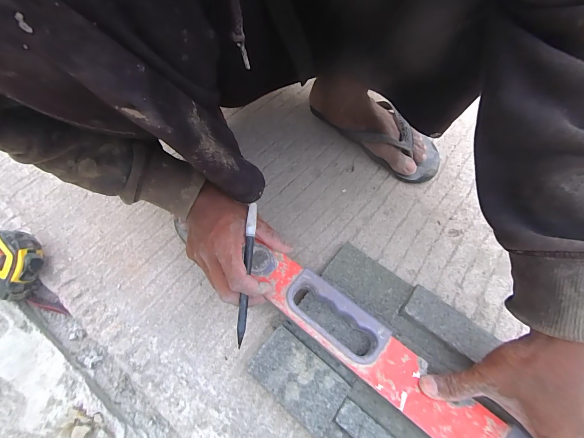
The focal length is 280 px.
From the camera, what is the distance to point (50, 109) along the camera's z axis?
165 mm

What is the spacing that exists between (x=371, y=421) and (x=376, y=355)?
0.065 metres

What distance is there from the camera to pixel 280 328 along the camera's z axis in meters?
0.322

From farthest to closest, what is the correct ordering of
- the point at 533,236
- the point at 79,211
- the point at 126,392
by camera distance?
the point at 79,211 > the point at 126,392 > the point at 533,236

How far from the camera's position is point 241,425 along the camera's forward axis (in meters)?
0.297

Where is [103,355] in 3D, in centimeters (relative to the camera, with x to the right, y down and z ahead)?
(-23.5, 17.1, 35.0)

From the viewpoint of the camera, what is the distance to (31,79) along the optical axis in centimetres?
12.7

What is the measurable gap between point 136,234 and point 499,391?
443 mm

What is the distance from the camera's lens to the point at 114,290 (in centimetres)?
36.2

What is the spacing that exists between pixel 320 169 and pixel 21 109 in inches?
14.23

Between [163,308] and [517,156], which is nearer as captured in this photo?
[517,156]

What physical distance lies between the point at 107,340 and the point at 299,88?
52.0cm

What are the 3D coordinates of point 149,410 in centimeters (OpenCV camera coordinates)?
(-16.6, 22.2, 32.7)

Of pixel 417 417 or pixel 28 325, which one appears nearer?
pixel 417 417

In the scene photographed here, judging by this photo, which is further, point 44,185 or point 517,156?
point 44,185

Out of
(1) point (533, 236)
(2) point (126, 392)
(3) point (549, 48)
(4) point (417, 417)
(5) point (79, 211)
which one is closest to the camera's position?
(3) point (549, 48)

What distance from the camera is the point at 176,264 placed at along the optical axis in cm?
38.0

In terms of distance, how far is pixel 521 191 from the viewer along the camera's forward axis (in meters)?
0.217

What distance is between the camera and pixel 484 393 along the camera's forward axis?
24.7 centimetres

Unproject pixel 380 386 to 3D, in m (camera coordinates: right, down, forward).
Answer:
(0.085, 0.160, 0.274)

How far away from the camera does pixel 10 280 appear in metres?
0.339

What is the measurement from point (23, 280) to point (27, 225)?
10.0 centimetres

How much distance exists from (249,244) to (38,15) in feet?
0.764
